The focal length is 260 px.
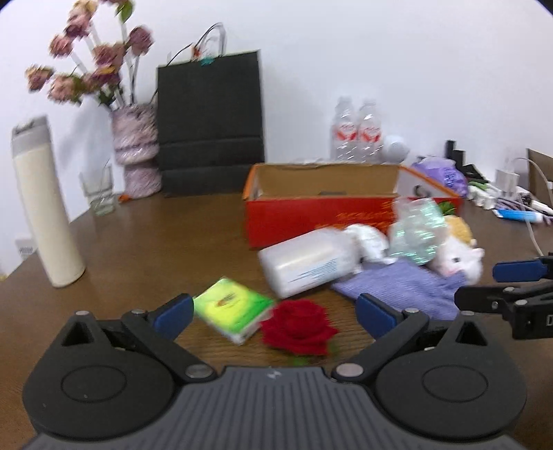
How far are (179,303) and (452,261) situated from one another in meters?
0.26

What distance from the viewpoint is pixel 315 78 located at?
0.59 metres

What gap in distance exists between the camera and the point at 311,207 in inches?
12.91

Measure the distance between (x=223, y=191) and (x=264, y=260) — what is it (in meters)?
0.39

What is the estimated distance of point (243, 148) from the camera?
556 mm

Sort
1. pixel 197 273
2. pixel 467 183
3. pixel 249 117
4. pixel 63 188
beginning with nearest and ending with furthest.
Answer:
pixel 197 273, pixel 249 117, pixel 467 183, pixel 63 188

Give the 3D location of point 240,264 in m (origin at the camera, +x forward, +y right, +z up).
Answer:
(0.313, -0.043, -0.040)

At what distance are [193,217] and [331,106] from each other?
1.527 ft

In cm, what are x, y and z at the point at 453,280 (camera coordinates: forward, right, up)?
(21.0, 17.7, -4.8)

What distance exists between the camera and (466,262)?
0.22m

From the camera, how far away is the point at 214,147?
0.56m

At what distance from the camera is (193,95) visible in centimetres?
50.7

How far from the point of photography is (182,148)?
1.820 ft

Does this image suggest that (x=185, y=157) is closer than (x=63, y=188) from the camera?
Yes

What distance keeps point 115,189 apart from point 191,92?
0.40 metres

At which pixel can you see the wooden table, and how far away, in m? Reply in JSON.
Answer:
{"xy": [166, 242], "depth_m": 0.372}

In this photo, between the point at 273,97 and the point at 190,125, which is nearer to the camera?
the point at 190,125

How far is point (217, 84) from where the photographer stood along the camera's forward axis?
49.9 cm
